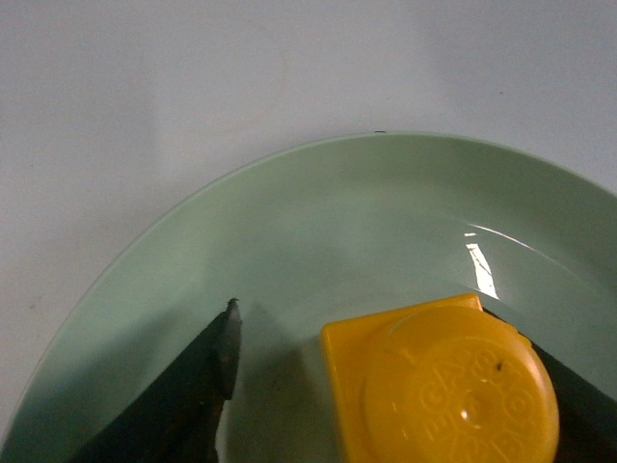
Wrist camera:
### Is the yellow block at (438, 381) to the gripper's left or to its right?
From what I can see, right.

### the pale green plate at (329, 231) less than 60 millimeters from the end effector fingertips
yes

